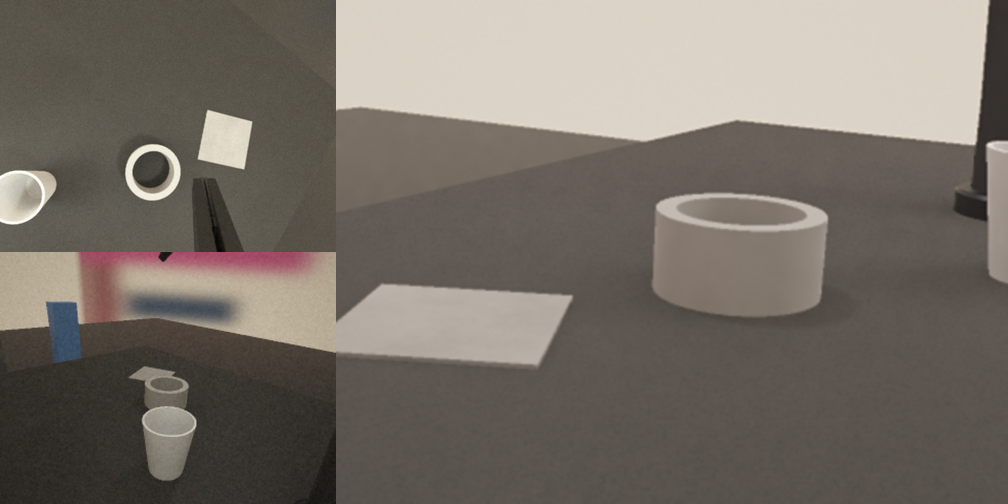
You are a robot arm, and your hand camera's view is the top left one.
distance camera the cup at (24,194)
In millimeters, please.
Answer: 365 mm
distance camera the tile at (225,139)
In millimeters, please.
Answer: 450 mm
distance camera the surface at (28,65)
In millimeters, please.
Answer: 395 mm
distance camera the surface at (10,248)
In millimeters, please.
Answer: 366 mm
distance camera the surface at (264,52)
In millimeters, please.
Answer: 488 mm
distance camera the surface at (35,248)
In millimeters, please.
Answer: 372 mm
